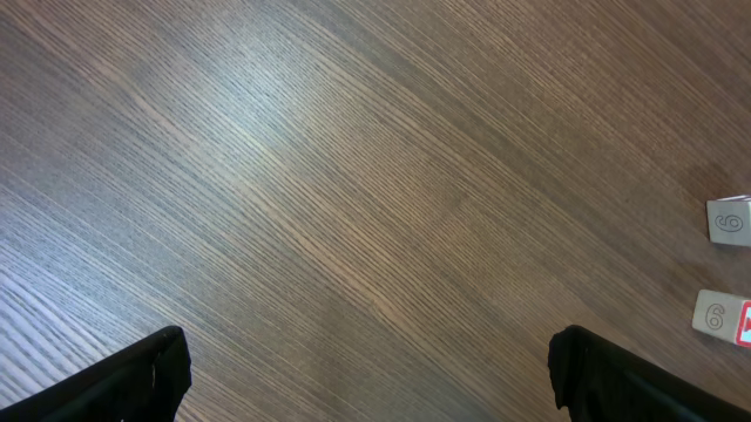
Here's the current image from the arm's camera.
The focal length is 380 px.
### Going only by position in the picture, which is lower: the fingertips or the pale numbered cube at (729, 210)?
the fingertips

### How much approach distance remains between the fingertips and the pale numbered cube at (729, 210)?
6 in

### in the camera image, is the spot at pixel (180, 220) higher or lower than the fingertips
higher

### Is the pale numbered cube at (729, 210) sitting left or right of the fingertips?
right

